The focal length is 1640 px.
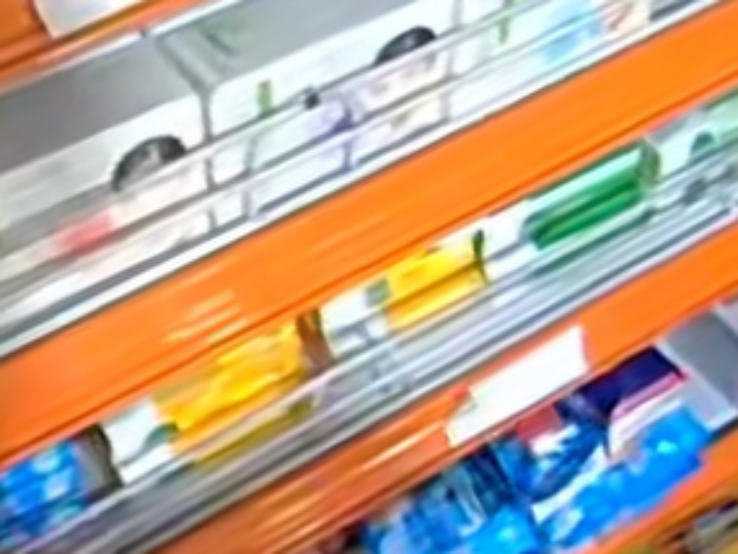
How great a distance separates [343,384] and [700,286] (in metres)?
0.19

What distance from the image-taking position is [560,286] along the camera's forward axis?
720 millimetres

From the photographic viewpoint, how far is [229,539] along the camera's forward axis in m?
0.68

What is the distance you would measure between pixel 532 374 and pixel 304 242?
0.15 meters

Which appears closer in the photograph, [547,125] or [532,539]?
[547,125]

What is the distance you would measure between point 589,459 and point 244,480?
178 mm

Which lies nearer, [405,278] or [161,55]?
[161,55]

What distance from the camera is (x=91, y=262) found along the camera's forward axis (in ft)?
1.72

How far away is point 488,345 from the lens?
705mm

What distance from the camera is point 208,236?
1.766 ft

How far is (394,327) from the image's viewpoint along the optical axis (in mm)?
677

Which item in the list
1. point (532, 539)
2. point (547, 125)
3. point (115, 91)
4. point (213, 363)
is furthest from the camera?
point (532, 539)

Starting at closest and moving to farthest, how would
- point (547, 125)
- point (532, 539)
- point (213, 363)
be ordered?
point (213, 363)
point (547, 125)
point (532, 539)

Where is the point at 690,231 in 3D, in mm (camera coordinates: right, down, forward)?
(143, -20, 744)

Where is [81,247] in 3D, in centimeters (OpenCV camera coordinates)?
(-8.9, -0.9, 50.6)

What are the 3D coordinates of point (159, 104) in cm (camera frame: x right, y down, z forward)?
(-6.3, -5.2, 49.2)

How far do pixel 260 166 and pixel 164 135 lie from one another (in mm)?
40

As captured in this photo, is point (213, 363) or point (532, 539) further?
point (532, 539)

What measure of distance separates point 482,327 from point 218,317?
0.14 metres

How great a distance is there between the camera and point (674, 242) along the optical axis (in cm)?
74.3

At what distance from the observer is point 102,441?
60.7 centimetres

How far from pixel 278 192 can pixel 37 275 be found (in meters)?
0.08

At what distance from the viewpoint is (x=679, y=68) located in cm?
70.8
